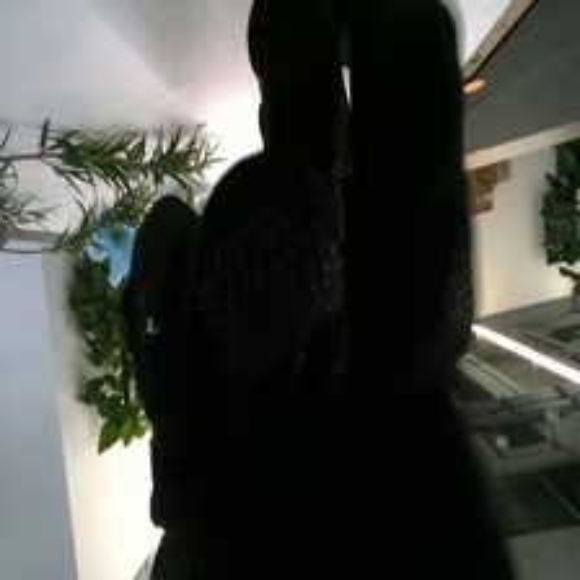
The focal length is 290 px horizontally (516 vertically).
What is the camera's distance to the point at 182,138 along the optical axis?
15.7cm

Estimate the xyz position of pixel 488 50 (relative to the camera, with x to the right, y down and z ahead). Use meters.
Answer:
(0.111, -0.076, 0.164)

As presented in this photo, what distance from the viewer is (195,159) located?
6.32 inches

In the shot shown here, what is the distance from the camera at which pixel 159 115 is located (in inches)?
5.21

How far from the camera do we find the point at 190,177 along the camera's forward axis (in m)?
0.162

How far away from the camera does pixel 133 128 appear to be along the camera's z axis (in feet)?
0.446

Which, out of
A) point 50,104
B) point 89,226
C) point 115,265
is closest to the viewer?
point 50,104

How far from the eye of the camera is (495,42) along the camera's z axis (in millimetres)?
159

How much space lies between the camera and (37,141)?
0.125 m

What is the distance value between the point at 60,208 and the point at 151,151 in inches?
3.24

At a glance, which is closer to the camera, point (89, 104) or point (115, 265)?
point (89, 104)

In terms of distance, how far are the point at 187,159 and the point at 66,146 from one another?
52 mm

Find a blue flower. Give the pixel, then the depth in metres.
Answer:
(115,249), 0.231 metres

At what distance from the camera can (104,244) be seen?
0.742 ft

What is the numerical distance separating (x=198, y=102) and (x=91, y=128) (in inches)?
1.82

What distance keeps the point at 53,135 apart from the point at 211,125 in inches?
2.67

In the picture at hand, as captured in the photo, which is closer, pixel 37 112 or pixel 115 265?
pixel 37 112

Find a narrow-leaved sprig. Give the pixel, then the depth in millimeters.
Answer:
(143,161), 148 millimeters

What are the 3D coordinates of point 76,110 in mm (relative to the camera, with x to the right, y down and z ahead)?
(-86, -40, 115)
